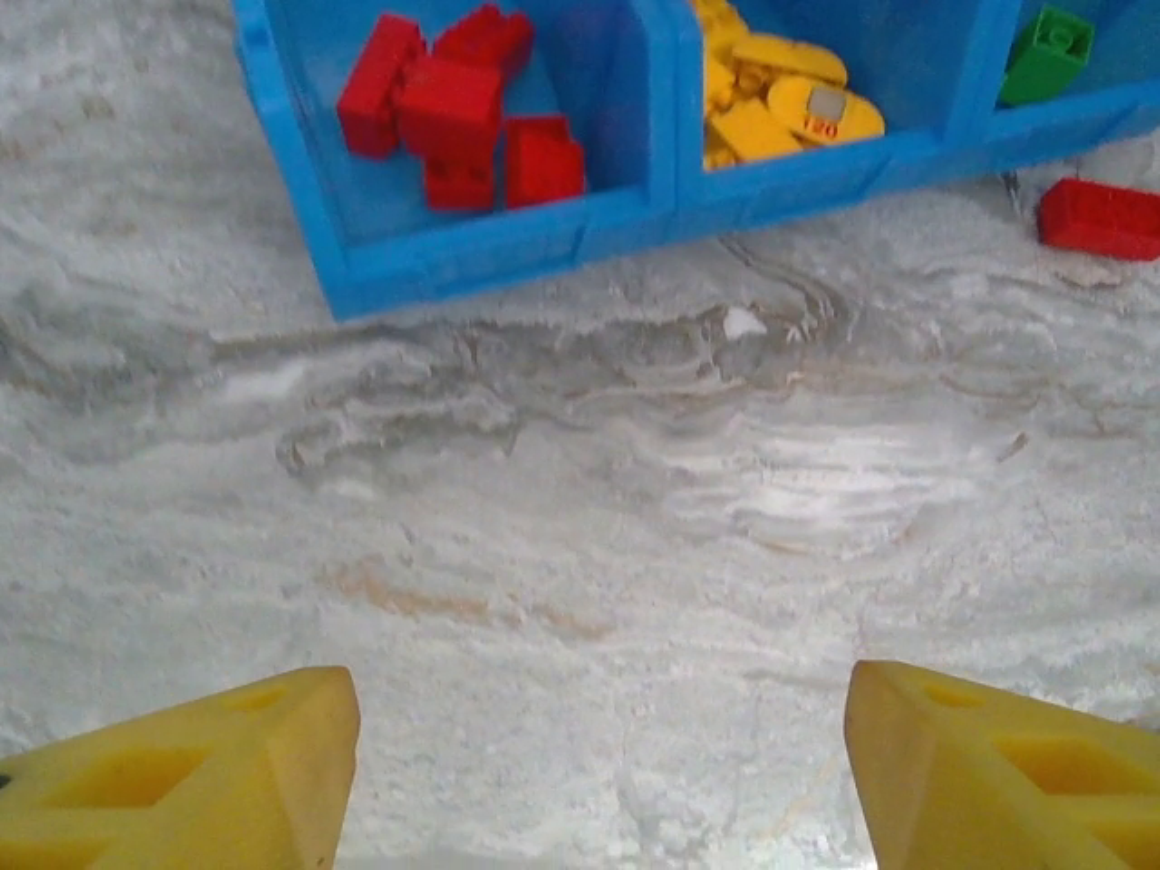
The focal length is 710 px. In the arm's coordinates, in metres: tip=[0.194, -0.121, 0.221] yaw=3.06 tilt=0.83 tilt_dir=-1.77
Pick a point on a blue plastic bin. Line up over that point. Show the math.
Blue plastic bin: at (613, 62)
Where the gripper would land: (530, 713)
Gap right in the picture ≈ 0.023 m
Gap up in the picture ≈ 0.262 m
Picture right, in the arm's axes = (cos(yaw), sin(yaw)) = (cos(3.06), sin(3.06)) = (-0.997, 0.082)
Picture up, in the arm's axes = (-sin(yaw), cos(yaw)) = (-0.082, -0.997)
Move = gap right · picture right + gap up · picture up = 0.023 · (-0.997, 0.082) + 0.262 · (-0.082, -0.997) = (-0.044, -0.259) m
New position = tip + move = (0.194, -0.121) + (-0.044, -0.259) = (0.150, -0.380) m
Distance to move = √((-0.044)² + (-0.259)²) = 0.263 m
Lined up already (within 0.02 m)? 0.263 ≥ 0.02, so no
